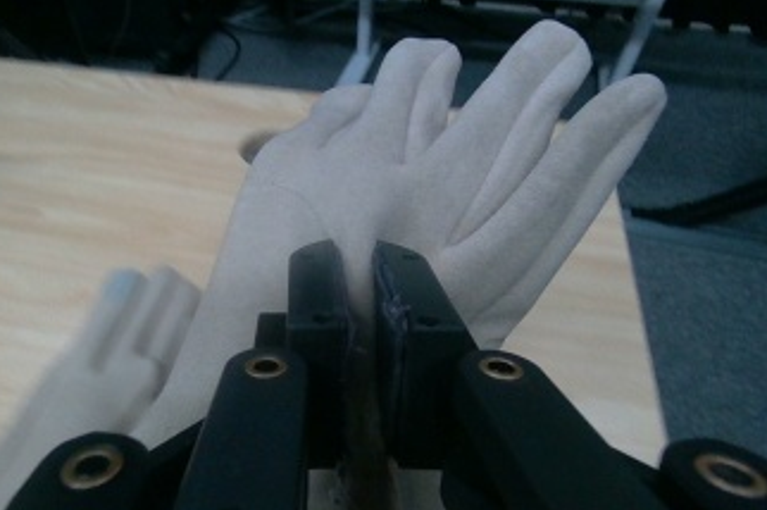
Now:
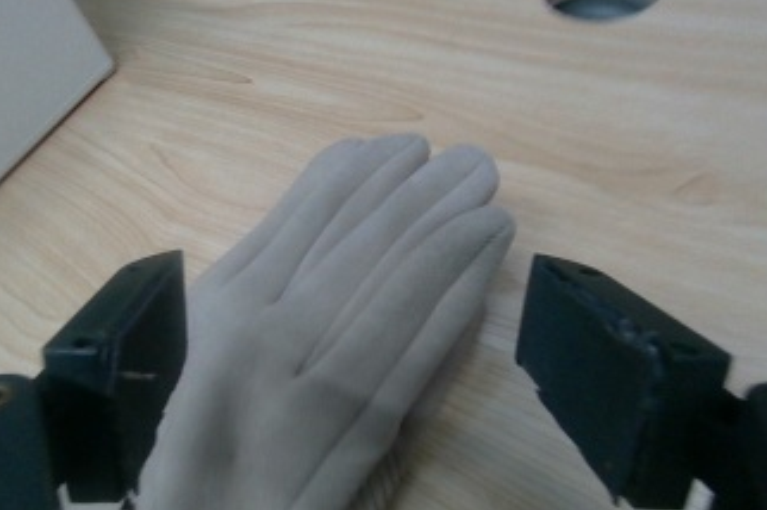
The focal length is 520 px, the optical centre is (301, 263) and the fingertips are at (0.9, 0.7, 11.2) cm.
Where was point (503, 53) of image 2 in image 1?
[218, 189]
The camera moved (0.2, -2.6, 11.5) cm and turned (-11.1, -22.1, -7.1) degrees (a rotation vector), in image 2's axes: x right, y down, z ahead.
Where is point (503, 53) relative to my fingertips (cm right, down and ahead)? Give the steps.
In image 1: (218, 189)
Lens distortion: small
With the camera's turn undone = (218, 189) rotated by (11.1, 22.1, 7.1) degrees = (440, 81)
Shift in x = 440 − 503 = -63 px
Pixels from centre = 440 − 301 = 139 px
Depth = (focal length × move right − pixels from centre × move ahead) ÷ shift = (520 × 0.2 − 139 × 11.5) ÷ (-63) = (104 − 1598.5) ÷ (-63) = -1494.5 ÷ (-63) = 23.7 cm
Right of the camera = (x − centre x) × depth ÷ focal length = (503 − 301) × 23.7 ÷ 520 = 9.2 cm
Down from the camera = (y − centre y) × depth ÷ focal length = (53 − 263) × 23.7 ÷ 520 = -9.6 cm
Offset = (right, down, depth) − fingertips = (9.2, -9.6, 23.7) − (0.9, 0.7, 11.2) = (8.3, -10.3, 12.5) cm
Between the fingers? no
